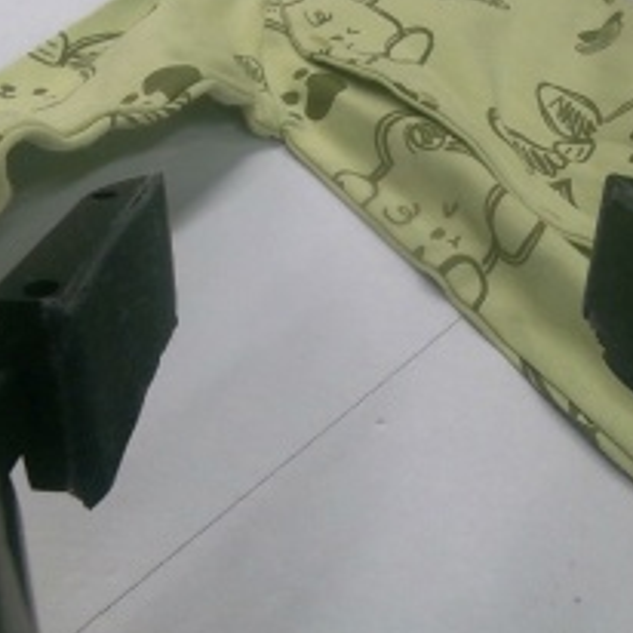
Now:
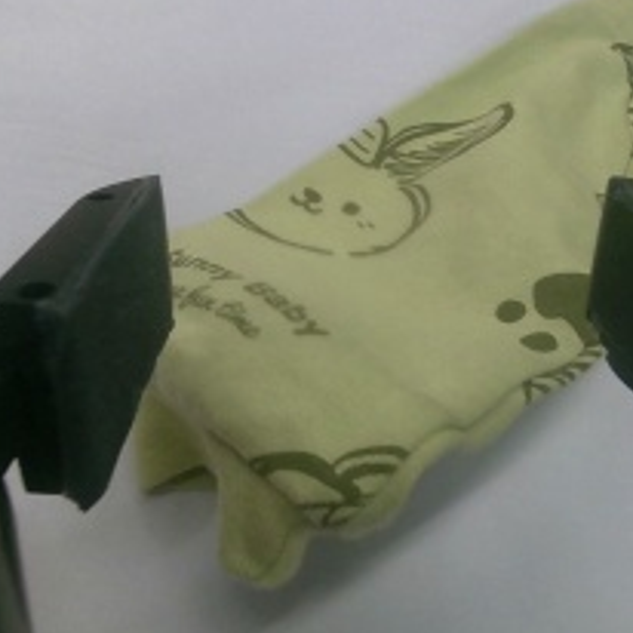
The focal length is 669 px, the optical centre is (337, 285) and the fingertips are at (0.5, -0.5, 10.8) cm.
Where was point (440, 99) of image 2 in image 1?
[110, 14]
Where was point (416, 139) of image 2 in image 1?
[94, 44]
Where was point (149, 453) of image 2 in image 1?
out of view
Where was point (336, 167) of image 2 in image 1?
[28, 68]
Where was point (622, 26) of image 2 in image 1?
out of view
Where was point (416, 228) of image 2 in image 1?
[87, 90]
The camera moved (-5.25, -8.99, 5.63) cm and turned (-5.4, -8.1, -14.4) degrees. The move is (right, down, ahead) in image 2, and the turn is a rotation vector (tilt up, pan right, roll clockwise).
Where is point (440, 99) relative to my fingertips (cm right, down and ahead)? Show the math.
Match in image 1: (110, 14)
Lens distortion: small
Without the rotation = (110, 14) rotated by (5.4, 8.1, 14.4) degrees = (285, -90)
Disparity in y = -90 - 99 = -189 px
Pixels from centre = -90 - 285 = -375 px
Depth = (focal length * move down - pixels from centre * move ahead) / disparity = (669 * (-8.99) - (-375) * 5.63) / (-189) = (-6014.31 - (-2111.25)) / (-189) = -3903.06 / (-189) = 20.7 cm
Right of the camera = (x - centre x) * depth / focal length = (440 - 337) * 20.7 / 669 = 3.2 cm
Down from the camera = (y - centre y) * depth / focal length = (99 - 285) * 20.7 / 669 = -5.8 cm
From the fingertips = (right, down, depth) - fingertips = (3.2, -5.8, 20.7) - (0.5, -0.5, 10.8) = (2.7, -5.3, 9.9) cm
Between the fingers? no
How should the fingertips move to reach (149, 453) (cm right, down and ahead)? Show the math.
Match in image 1: out of view, so can't triangulate
Depth by eye ~ 14.1 cm
Right of the camera = (x - centre x) * depth / focal length = (149 - 337) * 14.1 / 669 = -4.0 cm
Down from the camera = (y - centre y) * depth / focal length = (453 - 285) * 14.1 / 669 = 3.5 cm
From the fingertips = (right, down, depth) - fingertips = (-4.0, 3.5, 14.1) - (0.5, -0.5, 10.8) = (-4.5, 4.0, 3.3) cm
Between the fingers? no
